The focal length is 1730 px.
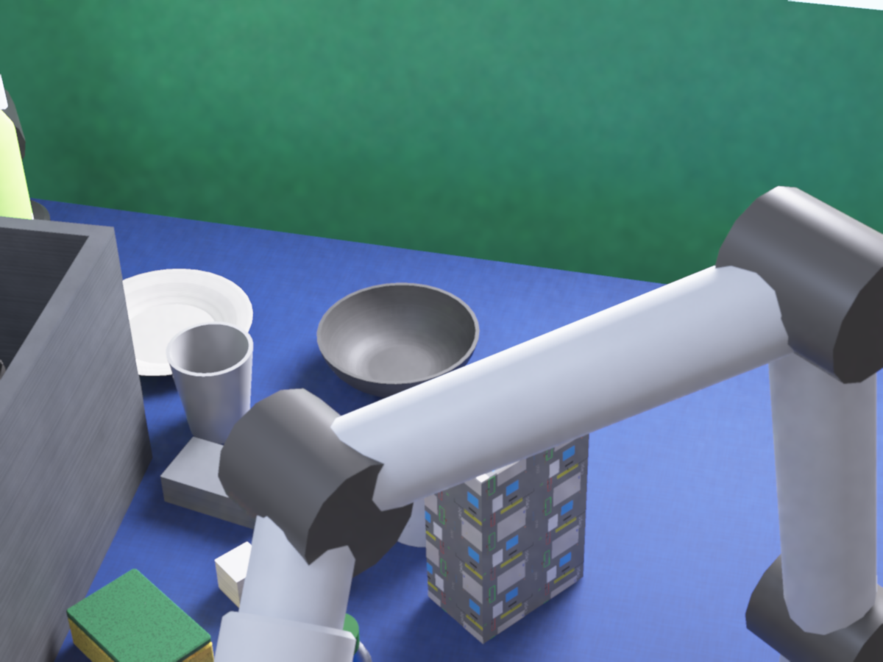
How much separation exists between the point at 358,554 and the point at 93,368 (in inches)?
16.27

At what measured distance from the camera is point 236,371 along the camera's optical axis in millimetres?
1317

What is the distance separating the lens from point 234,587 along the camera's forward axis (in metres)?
1.216

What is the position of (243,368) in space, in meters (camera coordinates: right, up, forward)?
(-0.152, -0.029, 1.323)

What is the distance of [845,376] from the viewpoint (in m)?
0.803

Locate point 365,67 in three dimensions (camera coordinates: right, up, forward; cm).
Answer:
(-6.9, 23.9, 156.6)

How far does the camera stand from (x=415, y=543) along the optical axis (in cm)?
126.9

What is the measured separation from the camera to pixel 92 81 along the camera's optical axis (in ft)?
5.431

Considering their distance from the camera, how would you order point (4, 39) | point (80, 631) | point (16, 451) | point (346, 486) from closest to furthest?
1. point (346, 486)
2. point (16, 451)
3. point (80, 631)
4. point (4, 39)

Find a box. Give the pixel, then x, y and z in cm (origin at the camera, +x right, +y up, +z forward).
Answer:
[508, 538], at (4.5, -13.9, 115.2)

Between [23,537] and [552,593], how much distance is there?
0.369 meters

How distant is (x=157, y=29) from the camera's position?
5.248ft

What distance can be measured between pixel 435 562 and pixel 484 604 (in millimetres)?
49

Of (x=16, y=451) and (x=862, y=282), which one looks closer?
(x=862, y=282)

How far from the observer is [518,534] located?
45.56 inches

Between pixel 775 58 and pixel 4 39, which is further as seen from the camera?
pixel 4 39

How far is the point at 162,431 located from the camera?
137.7cm

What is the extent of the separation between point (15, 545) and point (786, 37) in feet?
2.486
